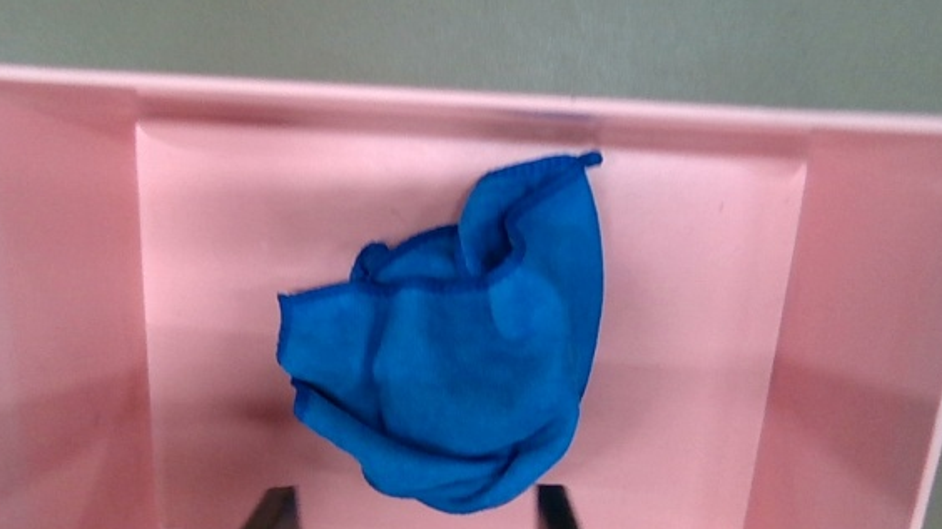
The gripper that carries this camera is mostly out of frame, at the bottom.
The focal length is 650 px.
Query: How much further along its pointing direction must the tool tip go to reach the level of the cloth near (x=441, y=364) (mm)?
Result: Around 99 millimetres forward.
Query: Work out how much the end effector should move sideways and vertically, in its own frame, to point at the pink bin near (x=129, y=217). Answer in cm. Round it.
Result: The gripper should go 14 centimetres to the left and 7 centimetres up.
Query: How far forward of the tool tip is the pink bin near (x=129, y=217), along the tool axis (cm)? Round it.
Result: 14 centimetres or so.
